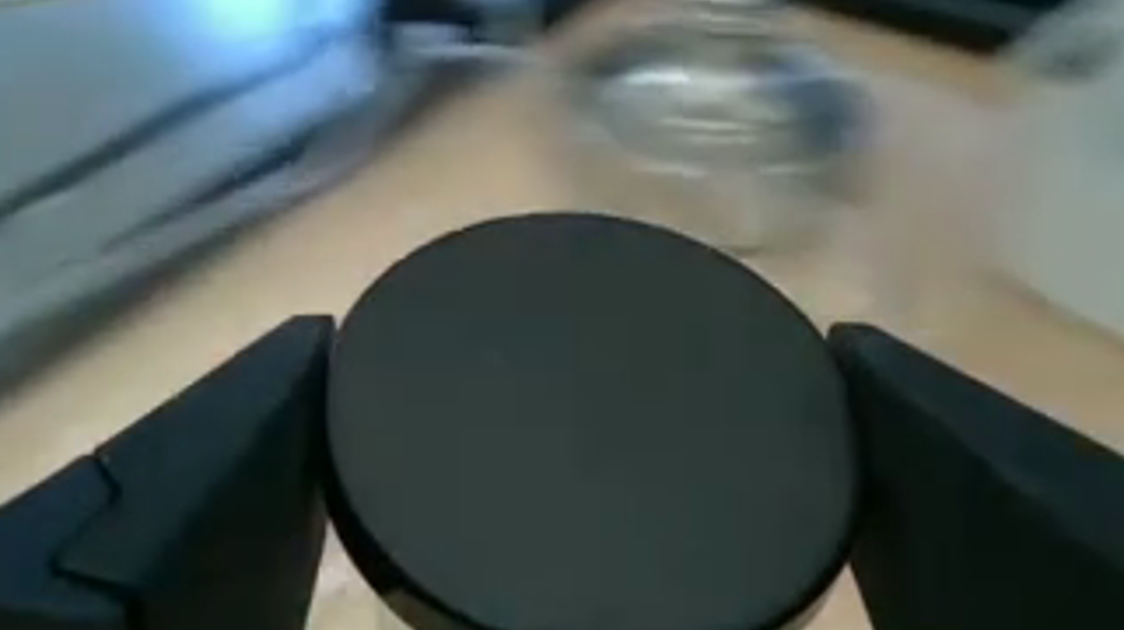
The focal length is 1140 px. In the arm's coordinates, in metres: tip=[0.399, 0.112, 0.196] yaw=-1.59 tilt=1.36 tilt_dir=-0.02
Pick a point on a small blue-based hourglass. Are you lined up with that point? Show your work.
Small blue-based hourglass: at (586, 460)
Spot straight below the gripper: (573, 369)
Offset right in the picture ≈ -0.001 m
Offset up in the picture ≈ -0.017 m
Picture right, in the arm's axes = (cos(yaw), sin(yaw)) = (cos(-1.59), sin(-1.59)) = (-0.019, -1.000)
Picture up, in the arm's axes = (-sin(yaw), cos(yaw)) = (1.000, -0.019)
Move = offset right × picture right + offset up × picture up = -0.001 × (-0.019, -1.000) + (-0.017) × (1.000, -0.019) = (-0.017, 0.001) m
Target = tip + move = (0.399, 0.112) + (-0.017, 0.001) = (0.382, 0.113) m
Distance to move = √((-0.017)² + 0.001²) = 0.017 m
Lined up (within 0.02 m)? 0.017 < 0.02, so yes
